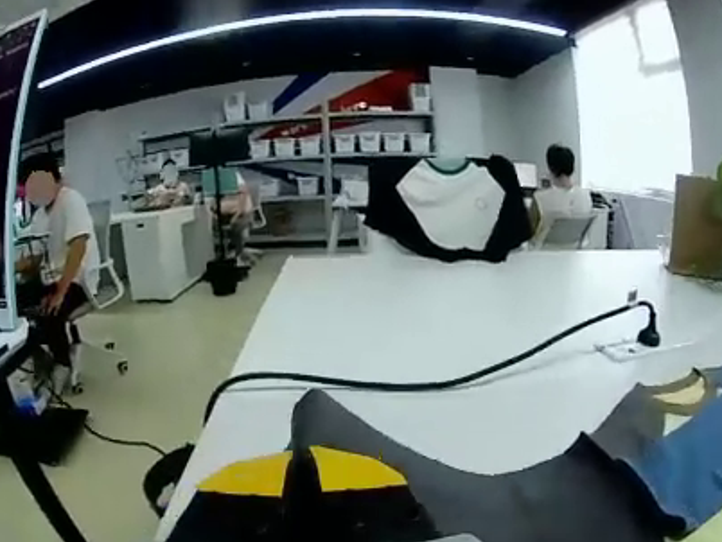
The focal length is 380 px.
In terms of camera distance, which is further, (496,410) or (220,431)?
(496,410)

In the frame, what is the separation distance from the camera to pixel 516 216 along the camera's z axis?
1.010 m

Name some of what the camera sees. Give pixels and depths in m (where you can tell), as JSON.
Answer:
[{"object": "black-and-white shirt", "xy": [446, 207], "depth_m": 1.008}, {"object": "black cable", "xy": [437, 383]}, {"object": "white table", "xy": [437, 323], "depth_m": 0.510}]

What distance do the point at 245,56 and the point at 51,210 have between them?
3942mm

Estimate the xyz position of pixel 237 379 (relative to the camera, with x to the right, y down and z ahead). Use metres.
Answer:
(-0.119, 0.107, 0.345)

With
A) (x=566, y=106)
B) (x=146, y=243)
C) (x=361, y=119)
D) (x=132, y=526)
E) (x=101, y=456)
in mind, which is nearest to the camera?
(x=132, y=526)

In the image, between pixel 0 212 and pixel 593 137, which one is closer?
pixel 0 212

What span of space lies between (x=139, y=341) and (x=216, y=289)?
42.35 inches

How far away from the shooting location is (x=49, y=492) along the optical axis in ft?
0.927

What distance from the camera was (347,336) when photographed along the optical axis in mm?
473

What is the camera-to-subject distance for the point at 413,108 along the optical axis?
186.09 inches

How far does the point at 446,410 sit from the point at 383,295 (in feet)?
1.096

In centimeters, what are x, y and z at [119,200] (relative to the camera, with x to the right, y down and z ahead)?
(-371.3, -115.2, 493.8)

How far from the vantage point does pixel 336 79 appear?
4883 millimetres

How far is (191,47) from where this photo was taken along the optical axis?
375.2 cm

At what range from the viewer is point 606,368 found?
14.10 inches

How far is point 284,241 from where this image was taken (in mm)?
5111

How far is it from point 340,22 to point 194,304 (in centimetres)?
346.8
